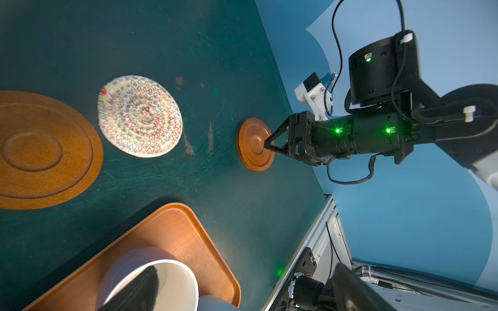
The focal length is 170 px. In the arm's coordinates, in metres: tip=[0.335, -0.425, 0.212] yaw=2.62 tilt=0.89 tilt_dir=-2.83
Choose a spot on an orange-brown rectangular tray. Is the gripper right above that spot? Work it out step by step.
Orange-brown rectangular tray: at (172, 230)
Where the gripper would land: (152, 227)
Gap right in the picture ≈ 0.025 m
Gap up in the picture ≈ -0.006 m
Picture right, in the arm's axes = (cos(yaw), sin(yaw)) = (cos(2.62), sin(2.62)) = (-0.867, 0.498)
Picture up, in the arm's axes = (-sin(yaw), cos(yaw)) = (-0.498, -0.867)
Move = gap right * picture right + gap up * picture up = 0.025 * (-0.867, 0.498) + (-0.006) * (-0.498, -0.867) = (-0.019, 0.018) m
Goal = tip + move = (0.335, -0.425) + (-0.019, 0.018) = (0.316, -0.407) m
Length of the move = sqrt((-0.019)^2 + 0.018^2) = 0.026 m
Lined up (within 0.02 m)? 0.026 >= 0.02, so no
